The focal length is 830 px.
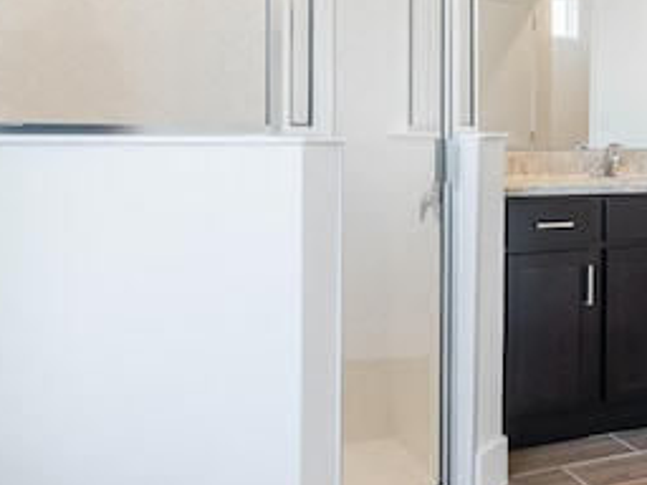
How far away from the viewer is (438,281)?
8.26 feet

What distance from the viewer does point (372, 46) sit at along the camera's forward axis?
230cm

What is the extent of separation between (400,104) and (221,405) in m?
1.02

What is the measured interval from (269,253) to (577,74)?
1990mm

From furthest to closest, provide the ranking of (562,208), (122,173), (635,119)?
1. (635,119)
2. (562,208)
3. (122,173)

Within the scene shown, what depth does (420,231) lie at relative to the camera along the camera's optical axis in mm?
2448

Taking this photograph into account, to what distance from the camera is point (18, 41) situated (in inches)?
88.6

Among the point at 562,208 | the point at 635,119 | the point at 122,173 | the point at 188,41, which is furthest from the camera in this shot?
the point at 635,119

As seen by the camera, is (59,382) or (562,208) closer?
(59,382)

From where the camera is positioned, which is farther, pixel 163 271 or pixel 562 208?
pixel 562 208

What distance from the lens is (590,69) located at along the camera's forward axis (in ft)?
10.8

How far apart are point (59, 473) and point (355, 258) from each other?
0.82 meters

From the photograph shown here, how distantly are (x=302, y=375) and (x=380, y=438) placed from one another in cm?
66

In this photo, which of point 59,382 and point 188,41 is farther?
point 188,41

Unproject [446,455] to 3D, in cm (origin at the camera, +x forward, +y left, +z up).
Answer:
(262, -38, -64)

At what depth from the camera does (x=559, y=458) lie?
2.87 meters

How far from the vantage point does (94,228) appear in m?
1.75

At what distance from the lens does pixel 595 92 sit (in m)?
3.32

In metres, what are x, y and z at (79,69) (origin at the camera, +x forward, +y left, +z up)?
(2.34, 0.64, 0.47)

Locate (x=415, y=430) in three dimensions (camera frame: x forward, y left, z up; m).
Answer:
(2.54, -0.28, -0.55)

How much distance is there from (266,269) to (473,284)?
35.5 inches

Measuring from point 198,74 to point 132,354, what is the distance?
2.56 ft

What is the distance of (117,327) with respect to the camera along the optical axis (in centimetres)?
178
